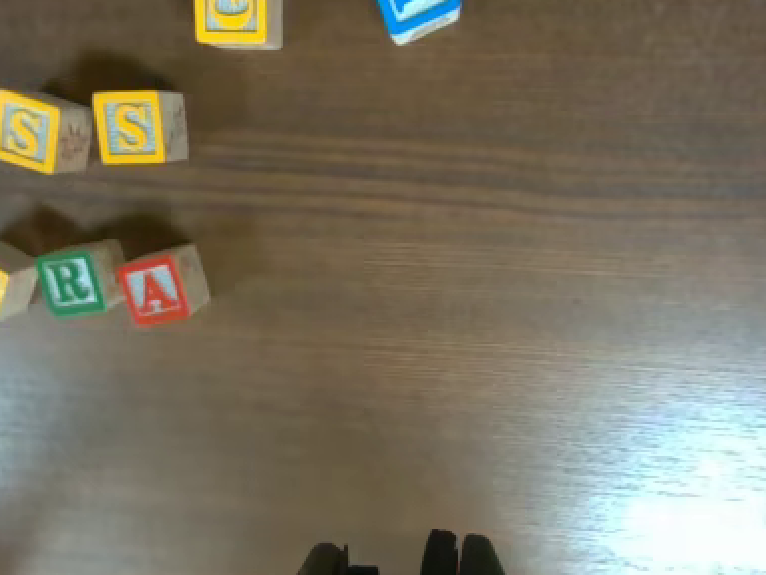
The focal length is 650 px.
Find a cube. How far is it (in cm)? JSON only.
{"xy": [45, 125], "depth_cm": 29.2}
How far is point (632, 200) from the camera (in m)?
0.30
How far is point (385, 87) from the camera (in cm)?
29.9
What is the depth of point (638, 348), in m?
0.32
